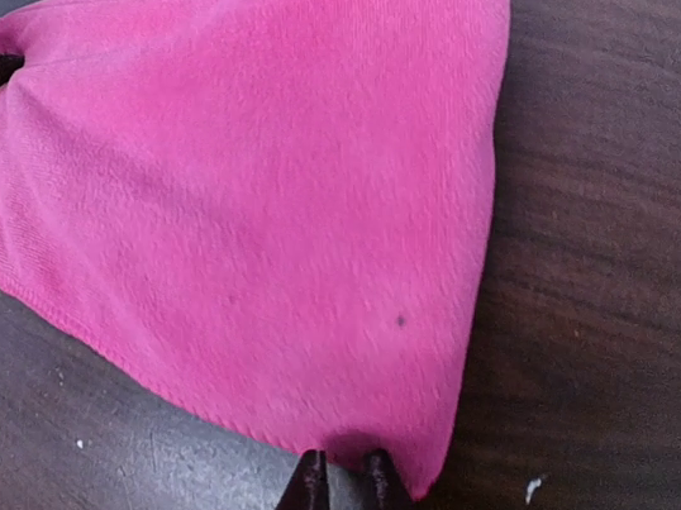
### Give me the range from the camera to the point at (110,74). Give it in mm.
About 136 millimetres

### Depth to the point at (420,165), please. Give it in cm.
About 9.9 centimetres

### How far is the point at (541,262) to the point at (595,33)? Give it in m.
About 0.076 metres

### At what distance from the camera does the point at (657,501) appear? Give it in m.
About 0.078 metres

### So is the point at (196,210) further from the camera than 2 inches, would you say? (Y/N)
Y

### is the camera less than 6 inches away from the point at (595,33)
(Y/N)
Y

